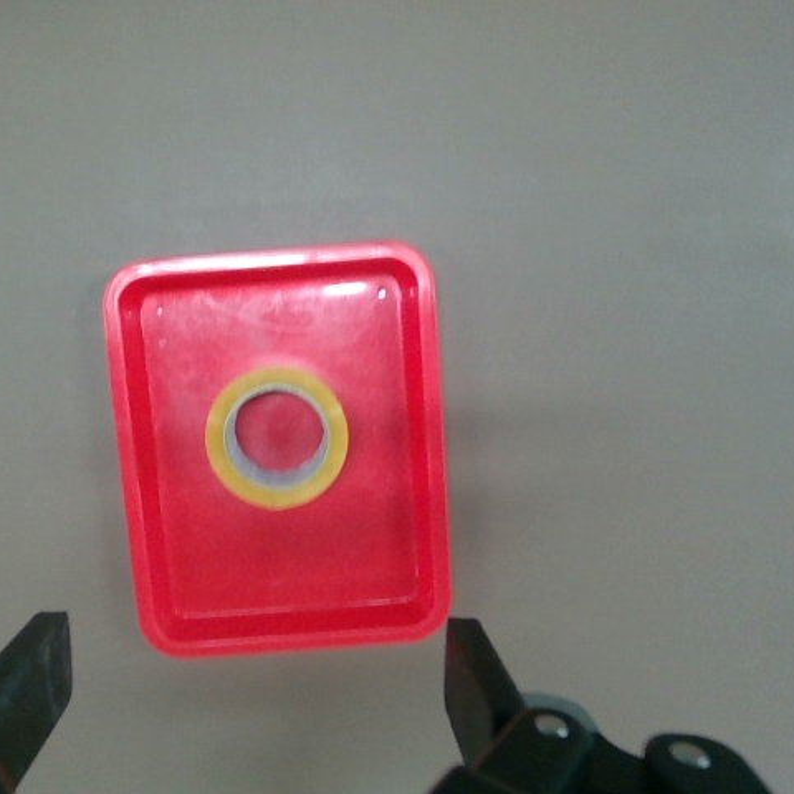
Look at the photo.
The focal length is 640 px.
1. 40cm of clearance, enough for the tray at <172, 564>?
Yes.
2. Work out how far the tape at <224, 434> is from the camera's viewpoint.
Somewhere near 50.1cm.
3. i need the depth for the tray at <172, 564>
Roughly 56.0cm.
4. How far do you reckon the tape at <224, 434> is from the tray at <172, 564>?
That's roughly 14.2cm.
